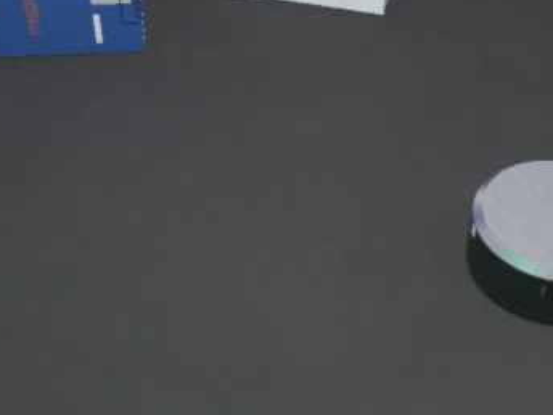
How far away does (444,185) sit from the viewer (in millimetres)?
579

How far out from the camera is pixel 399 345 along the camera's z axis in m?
0.499

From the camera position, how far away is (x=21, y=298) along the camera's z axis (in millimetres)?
522

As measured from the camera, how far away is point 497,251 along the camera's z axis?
499 millimetres

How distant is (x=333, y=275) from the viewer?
0.531m

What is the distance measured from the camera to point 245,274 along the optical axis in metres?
0.532
